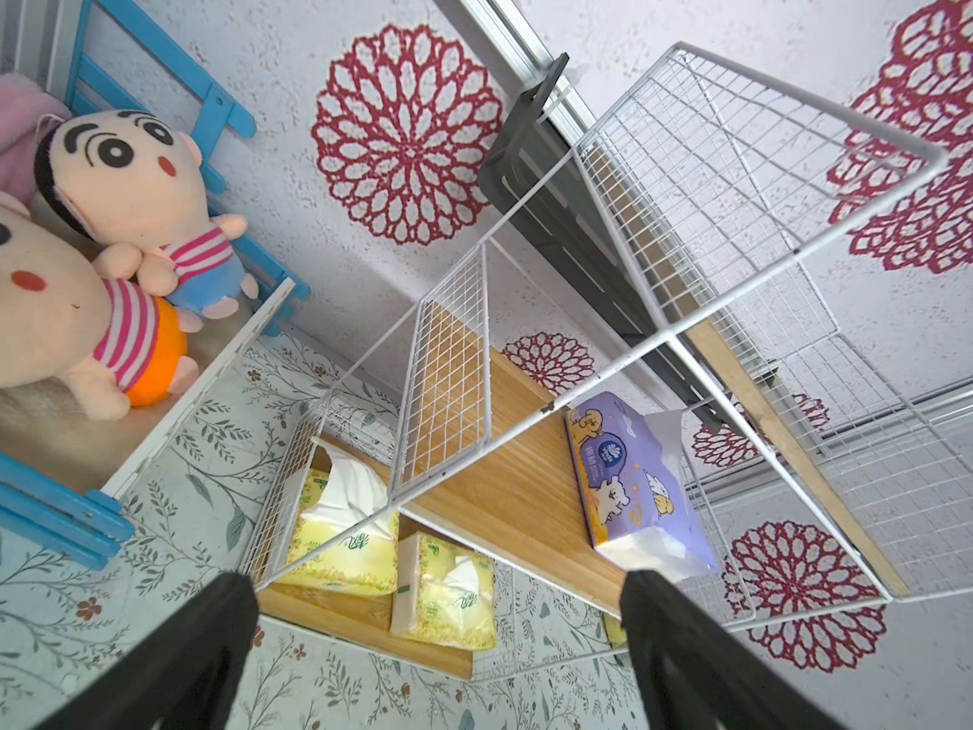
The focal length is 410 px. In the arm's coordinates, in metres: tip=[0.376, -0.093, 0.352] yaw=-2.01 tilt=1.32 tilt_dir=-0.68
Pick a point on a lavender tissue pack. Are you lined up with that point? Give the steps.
Lavender tissue pack: at (645, 525)
Spot straight below the gripper: (106, 714)
Gap right in the picture ≈ 0.244 m
Gap up in the picture ≈ 0.098 m
Picture right, in the arm's axes = (cos(yaw), sin(yaw)) = (cos(-2.01), sin(-2.01)) = (-0.425, -0.905)
Picture up, in the arm's axes = (-sin(yaw), cos(yaw)) = (0.905, -0.425)
Move = gap right · picture right + gap up · picture up = 0.244 · (-0.425, -0.905) + 0.098 · (0.905, -0.425) = (-0.015, -0.262) m
Target = tip + move = (0.376, -0.093) + (-0.015, -0.262) = (0.361, -0.355) m
Length of the move = √((-0.015)² + (-0.262)²) = 0.262 m
Lined up (within 0.02 m)? 0.262 ≥ 0.02, so no
